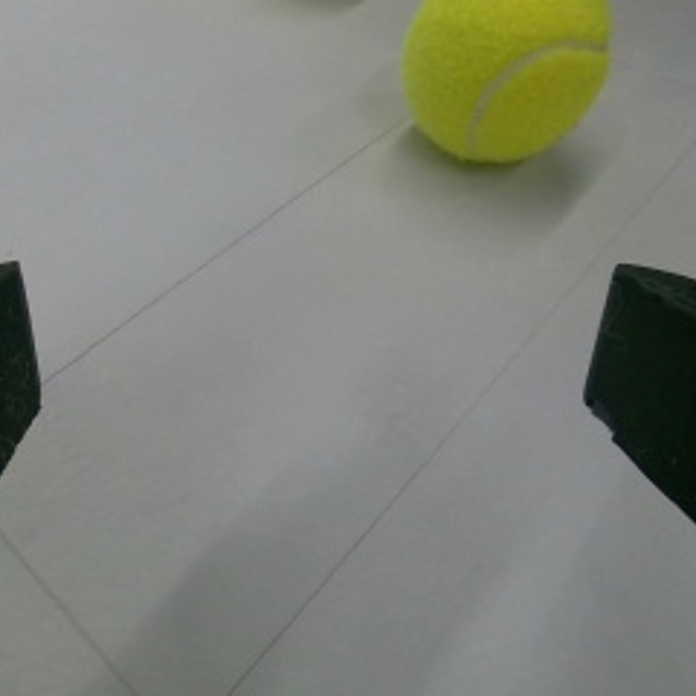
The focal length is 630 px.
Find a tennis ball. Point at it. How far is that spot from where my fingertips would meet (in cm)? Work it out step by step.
Where the fingertips would meet: pixel (299, 320), depth ≈ 10.8 cm
Tennis ball: pixel (506, 62), depth ≈ 18.8 cm
Ahead = object depth - fingertip depth = 18.8 - 10.8 = 8.0 cm
Right of the fingertips ≈ 6.5 cm
Down from the fingertips ≈ -8.1 cm
Distance = √(ahead² + right² + down²) = √(8.0² + 6.5² + (-8.1)²) = 13.1 cm
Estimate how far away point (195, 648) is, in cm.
12.9
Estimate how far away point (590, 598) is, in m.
0.135
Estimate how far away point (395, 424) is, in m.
0.163
